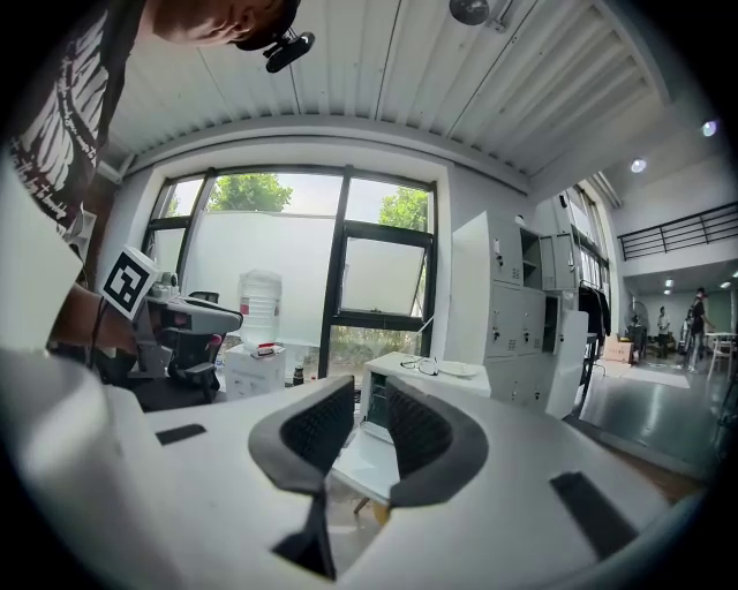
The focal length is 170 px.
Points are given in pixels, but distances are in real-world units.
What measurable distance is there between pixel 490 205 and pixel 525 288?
102.1cm

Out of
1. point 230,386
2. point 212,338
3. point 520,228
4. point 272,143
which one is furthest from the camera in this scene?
point 272,143

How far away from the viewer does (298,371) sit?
51.53 inches

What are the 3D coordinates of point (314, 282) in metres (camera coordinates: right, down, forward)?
(-0.480, -0.091, 1.494)

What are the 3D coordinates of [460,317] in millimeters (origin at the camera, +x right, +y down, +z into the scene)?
(645, 170, 1128)

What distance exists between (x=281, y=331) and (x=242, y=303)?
24.67 inches

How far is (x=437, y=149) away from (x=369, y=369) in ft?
6.233

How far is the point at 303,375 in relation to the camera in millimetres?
1449

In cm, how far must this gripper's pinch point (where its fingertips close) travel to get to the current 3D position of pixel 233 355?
109.3

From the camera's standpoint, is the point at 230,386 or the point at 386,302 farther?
the point at 386,302

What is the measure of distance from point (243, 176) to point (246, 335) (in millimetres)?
1797

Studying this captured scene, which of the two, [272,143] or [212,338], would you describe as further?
[272,143]

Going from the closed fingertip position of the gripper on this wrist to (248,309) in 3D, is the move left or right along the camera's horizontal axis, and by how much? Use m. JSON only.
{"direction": "left", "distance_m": 0.684}

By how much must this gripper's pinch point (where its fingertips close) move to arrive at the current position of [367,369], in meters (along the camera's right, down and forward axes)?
(0.002, 0.225, 0.496)

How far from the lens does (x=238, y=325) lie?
0.215 metres

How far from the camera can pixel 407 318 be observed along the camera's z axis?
5.089 feet

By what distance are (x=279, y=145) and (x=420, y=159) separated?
1339 millimetres

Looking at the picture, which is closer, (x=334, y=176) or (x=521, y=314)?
(x=521, y=314)

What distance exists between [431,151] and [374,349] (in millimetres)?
2005

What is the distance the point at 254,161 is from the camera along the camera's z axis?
140.6 cm

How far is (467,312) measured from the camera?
1.061m

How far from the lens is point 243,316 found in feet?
2.884

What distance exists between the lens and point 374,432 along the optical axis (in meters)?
0.525

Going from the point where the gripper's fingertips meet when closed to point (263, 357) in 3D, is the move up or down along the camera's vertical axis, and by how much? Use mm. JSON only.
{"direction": "down", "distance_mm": 315}

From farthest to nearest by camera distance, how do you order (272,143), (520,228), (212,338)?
(272,143)
(520,228)
(212,338)

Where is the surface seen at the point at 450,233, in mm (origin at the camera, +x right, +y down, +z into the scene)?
(690, -507, 1348)

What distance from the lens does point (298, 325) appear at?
1.461 metres
